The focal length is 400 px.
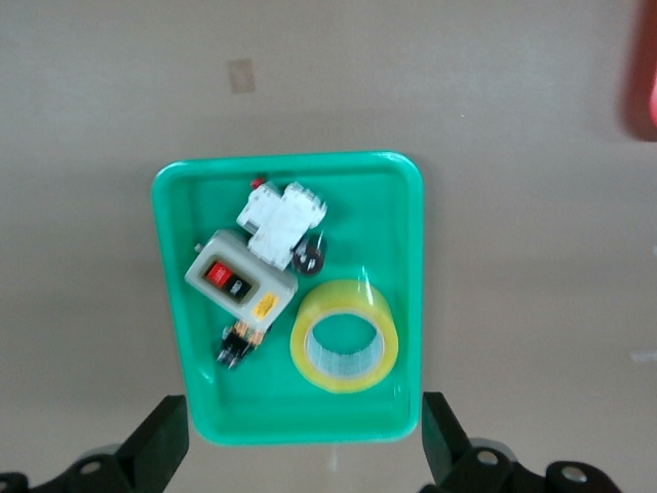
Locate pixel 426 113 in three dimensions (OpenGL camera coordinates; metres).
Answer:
(0.091, 0.133, -0.383)

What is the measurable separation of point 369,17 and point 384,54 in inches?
1.36

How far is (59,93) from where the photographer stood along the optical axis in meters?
0.386

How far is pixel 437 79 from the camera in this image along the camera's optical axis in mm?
374

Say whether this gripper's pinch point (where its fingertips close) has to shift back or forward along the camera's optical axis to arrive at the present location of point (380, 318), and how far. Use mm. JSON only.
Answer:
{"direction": "forward", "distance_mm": 233}

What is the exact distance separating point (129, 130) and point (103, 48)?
0.076 meters

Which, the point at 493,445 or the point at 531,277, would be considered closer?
the point at 531,277

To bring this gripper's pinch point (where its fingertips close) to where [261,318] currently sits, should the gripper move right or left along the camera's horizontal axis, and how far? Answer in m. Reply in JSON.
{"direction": "left", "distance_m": 0.060}

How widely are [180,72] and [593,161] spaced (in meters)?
0.415

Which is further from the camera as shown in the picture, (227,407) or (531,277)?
(227,407)

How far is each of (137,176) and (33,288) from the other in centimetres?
18.8

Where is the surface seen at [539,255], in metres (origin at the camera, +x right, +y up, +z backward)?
(0.222, -0.005, -0.423)

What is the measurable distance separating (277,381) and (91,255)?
25.4 cm

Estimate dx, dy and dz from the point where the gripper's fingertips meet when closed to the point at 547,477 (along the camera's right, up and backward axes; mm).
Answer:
(64, 6, 66)

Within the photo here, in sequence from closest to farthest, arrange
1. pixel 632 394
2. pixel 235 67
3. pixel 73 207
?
pixel 235 67 → pixel 73 207 → pixel 632 394

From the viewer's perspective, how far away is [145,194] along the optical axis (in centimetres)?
41.4

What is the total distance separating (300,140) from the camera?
0.394 metres

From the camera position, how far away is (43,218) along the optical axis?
1.391ft

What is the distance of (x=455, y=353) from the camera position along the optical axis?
1.516ft

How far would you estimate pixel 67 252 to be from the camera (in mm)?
435

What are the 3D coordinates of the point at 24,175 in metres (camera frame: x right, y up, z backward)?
(-0.320, 0.079, -0.410)

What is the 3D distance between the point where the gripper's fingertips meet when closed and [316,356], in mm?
272

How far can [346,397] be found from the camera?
482 millimetres

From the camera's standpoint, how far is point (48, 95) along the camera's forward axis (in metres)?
0.387

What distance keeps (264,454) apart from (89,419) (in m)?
0.226

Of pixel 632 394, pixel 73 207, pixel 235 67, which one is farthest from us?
pixel 632 394

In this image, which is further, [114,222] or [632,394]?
[632,394]
